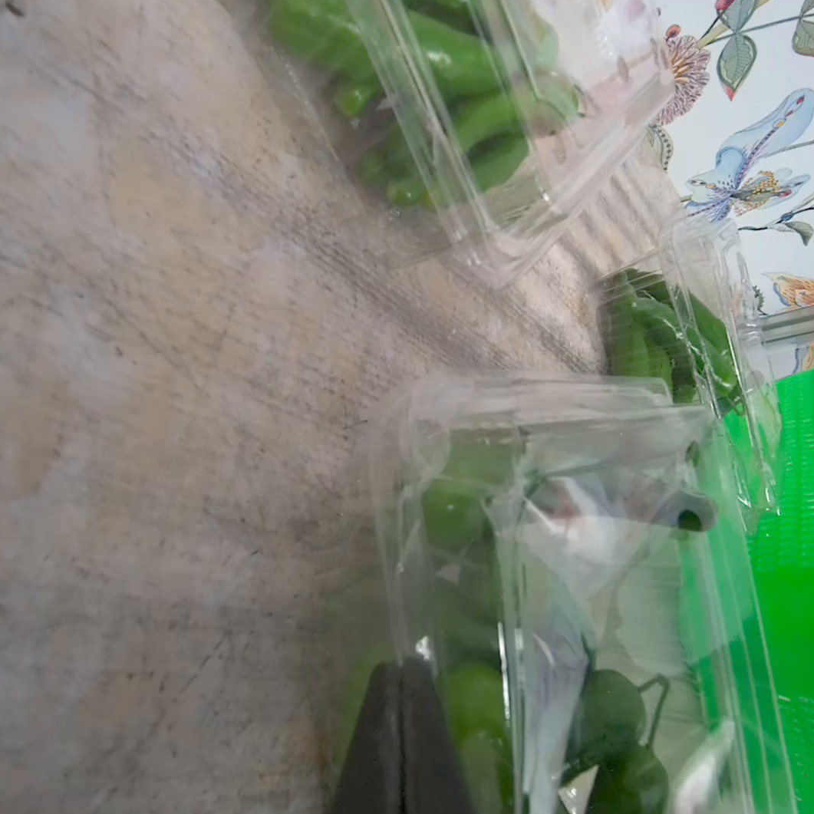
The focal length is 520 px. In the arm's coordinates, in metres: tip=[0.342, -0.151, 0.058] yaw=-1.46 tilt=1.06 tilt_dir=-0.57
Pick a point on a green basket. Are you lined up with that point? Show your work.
Green basket: at (812, 546)
Spot straight below the gripper: (255, 662)
Error right in the image ≈ 0.313 m
Error up in the image ≈ 0.029 m
Image right, in the arm's axes = (cos(yaw), sin(yaw)) = (cos(-1.46), sin(-1.46)) = (0.111, -0.994)
Image up, in the arm's axes = (-sin(yaw), cos(yaw)) = (0.994, 0.111)
Move = error right × image right + error up × image up = 0.313 × (0.111, -0.994) + 0.029 × (0.994, 0.111) = (0.064, -0.308) m
New position = tip + move = (0.342, -0.151) + (0.064, -0.308) = (0.406, -0.459) m
Length of the move = √(0.064² + (-0.308)²) = 0.315 m
Lined up (within 0.02 m)? 0.315 ≥ 0.02, so no
